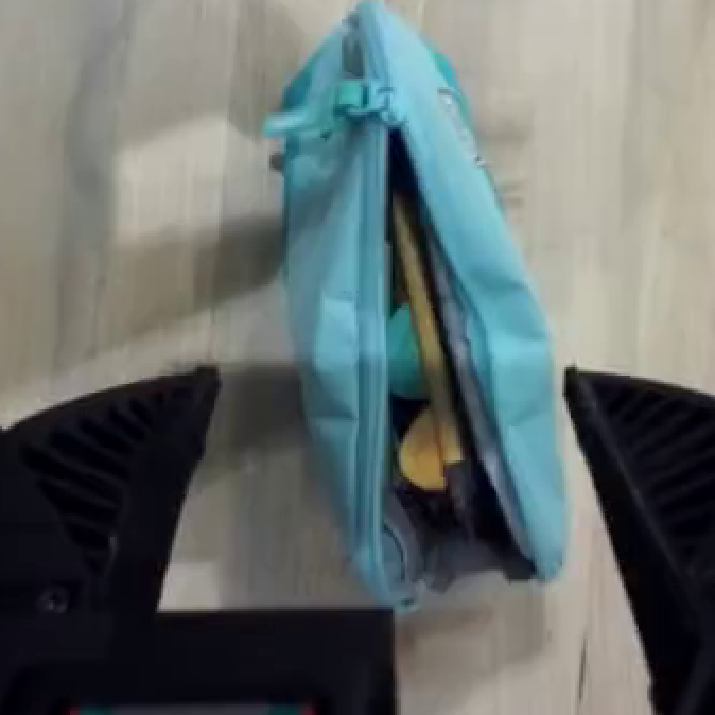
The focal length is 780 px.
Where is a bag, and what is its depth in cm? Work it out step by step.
Pixel: (421, 334)
Opposite edges: (363, 3), (461, 574)
Span in pixels = √((461 − 363)² + (574 − 3)²) = 579 px
Physical span ≈ 22.5 cm
Depth = focal length × physical span / span in pixels = 780 × 22.5 / 579 = 30.3 cm
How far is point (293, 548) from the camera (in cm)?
34.4
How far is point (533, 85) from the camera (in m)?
0.36
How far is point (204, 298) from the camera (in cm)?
34.2
